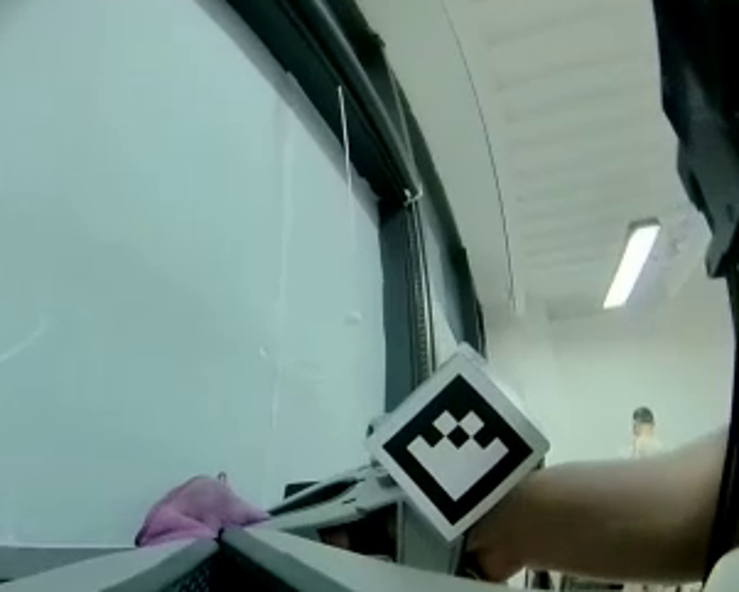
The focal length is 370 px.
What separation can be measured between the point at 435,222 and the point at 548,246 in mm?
1279

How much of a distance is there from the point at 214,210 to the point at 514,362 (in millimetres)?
3141

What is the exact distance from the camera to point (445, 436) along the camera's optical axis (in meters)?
0.173

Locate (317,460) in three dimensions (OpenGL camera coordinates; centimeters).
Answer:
(-5.7, -21.2, -45.4)

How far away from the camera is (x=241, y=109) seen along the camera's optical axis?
448 mm

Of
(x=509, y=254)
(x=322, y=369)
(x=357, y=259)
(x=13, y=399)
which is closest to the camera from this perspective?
(x=13, y=399)

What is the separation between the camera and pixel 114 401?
0.197 m

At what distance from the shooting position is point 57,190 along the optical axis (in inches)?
7.40

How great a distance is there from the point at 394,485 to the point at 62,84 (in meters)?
0.356

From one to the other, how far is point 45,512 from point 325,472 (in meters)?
0.376

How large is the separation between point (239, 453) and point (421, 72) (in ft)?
5.512

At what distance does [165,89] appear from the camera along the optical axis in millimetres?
319

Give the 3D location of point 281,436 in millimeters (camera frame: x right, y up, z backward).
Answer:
(-90, -153, -381)

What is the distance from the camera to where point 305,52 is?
0.597 meters

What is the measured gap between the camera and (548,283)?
322.9cm

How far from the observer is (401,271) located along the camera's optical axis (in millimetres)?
833

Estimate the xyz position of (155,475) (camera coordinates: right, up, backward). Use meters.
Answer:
(-0.147, -0.131, -0.215)

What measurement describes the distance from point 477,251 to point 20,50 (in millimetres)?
2579

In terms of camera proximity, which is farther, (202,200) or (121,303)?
(202,200)

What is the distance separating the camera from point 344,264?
653mm

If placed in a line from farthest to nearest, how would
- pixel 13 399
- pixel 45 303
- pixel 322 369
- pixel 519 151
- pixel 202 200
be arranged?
pixel 519 151 > pixel 322 369 > pixel 202 200 > pixel 45 303 > pixel 13 399

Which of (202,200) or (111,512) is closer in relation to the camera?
(111,512)

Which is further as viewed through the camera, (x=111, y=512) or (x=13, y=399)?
(x=111, y=512)
